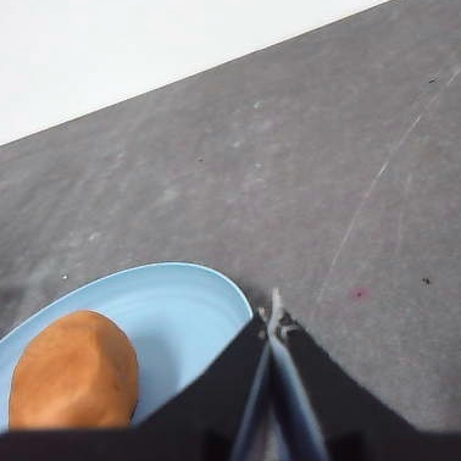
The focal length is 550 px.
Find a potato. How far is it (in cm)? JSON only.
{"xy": [75, 372], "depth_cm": 25.0}
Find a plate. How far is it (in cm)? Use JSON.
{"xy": [178, 300], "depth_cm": 34.3}
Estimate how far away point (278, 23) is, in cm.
71.9
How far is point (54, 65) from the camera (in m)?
0.764
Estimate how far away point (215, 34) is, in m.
0.730
